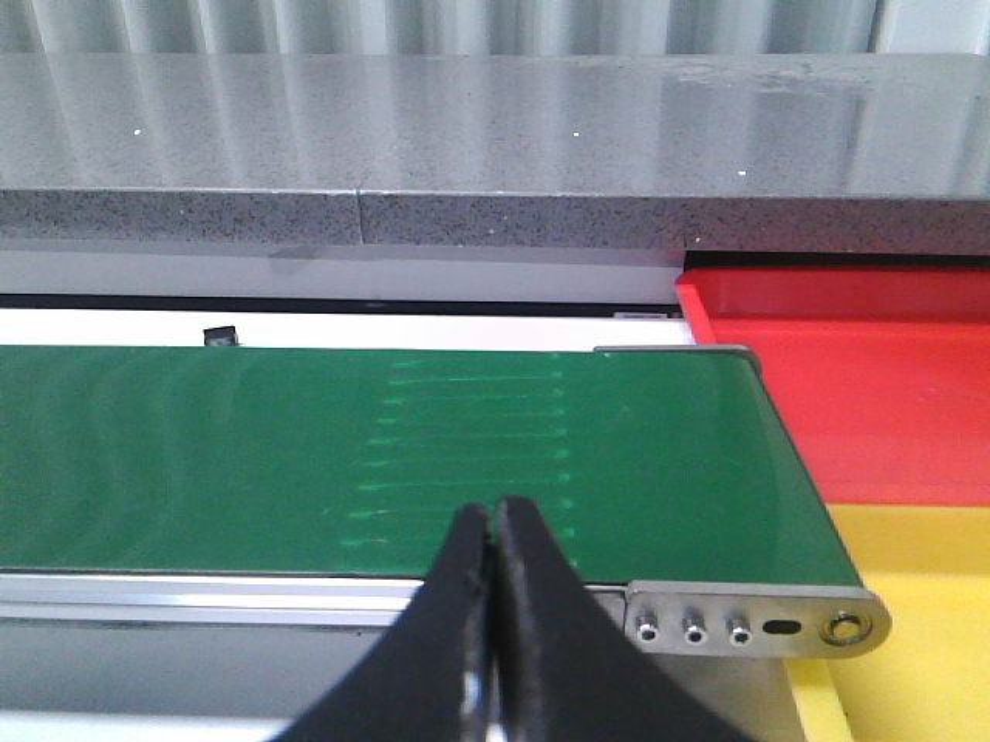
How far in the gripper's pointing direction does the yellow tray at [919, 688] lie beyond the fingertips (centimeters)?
Close to 12.5 cm.
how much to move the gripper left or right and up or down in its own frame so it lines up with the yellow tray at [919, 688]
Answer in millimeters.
Move 154 mm to the right and 144 mm down.
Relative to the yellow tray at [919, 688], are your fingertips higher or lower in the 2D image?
In the 2D image, the fingertips appear higher than the yellow tray at [919, 688].
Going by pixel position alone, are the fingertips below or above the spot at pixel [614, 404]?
The fingertips appear below the spot at pixel [614, 404] in the frame.
